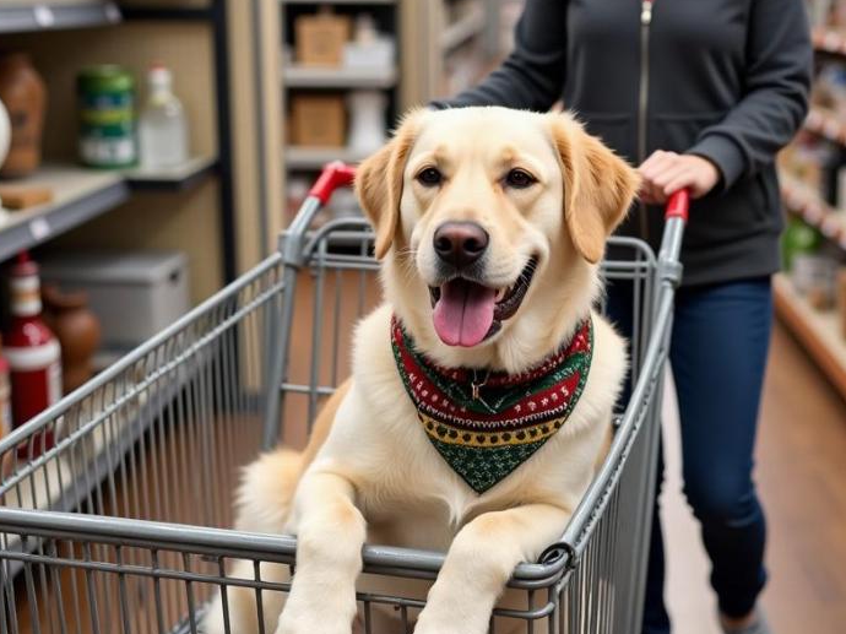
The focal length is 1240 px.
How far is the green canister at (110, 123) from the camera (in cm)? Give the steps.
Endpoints: (105, 64), (108, 169)
Actual size ≈ 34.9 cm
Size in the image = sqrt((108 - 105)^2 + (169 - 64)^2) = 105 px
Distance = focal length * actual size / size in the image = 1240 * 34.9 / 105 = 412.2 cm
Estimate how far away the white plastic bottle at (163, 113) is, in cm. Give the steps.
Endpoints: (160, 66), (164, 173)
Actual size ≈ 36.7 cm
Size in the image = sqrt((164 - 160)^2 + (173 - 66)^2) = 107 px
Distance = focal length * actual size / size in the image = 1240 * 36.7 / 107 = 425.3 cm
